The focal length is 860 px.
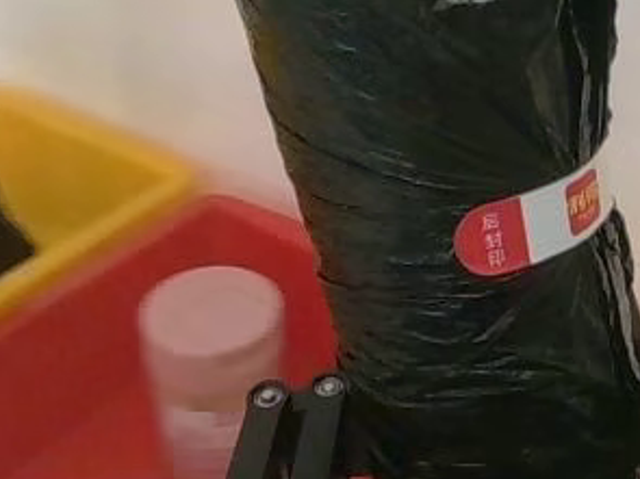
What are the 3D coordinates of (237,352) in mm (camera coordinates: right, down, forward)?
(-28, 39, 314)

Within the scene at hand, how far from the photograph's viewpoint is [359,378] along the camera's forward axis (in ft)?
0.463

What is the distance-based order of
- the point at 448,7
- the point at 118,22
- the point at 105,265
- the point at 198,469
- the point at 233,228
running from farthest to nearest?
the point at 118,22 → the point at 233,228 → the point at 105,265 → the point at 198,469 → the point at 448,7

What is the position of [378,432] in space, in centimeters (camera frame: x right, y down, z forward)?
(1.0, 3.1, 14.2)

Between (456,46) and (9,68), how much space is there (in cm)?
45.3

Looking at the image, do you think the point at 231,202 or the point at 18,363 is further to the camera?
the point at 231,202

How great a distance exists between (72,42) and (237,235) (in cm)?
15.1

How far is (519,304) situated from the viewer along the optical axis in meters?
0.120

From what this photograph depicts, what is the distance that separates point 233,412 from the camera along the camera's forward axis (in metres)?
0.328

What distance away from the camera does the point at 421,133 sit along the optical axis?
0.106 meters

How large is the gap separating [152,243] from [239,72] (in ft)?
0.295

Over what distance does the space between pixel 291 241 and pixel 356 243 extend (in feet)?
0.870

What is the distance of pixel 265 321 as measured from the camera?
1.059 feet

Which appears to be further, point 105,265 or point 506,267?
point 105,265

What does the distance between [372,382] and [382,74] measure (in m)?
0.055

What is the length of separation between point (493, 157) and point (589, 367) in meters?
0.042

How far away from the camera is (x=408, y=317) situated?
4.90 inches

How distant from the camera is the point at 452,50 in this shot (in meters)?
0.099

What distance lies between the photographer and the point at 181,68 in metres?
0.429

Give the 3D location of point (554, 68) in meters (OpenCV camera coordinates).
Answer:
(0.029, -0.021, 0.102)

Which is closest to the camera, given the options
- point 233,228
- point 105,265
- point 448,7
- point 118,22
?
point 448,7

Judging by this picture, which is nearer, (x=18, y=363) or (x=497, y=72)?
(x=497, y=72)

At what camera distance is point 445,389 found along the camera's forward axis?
0.129 meters
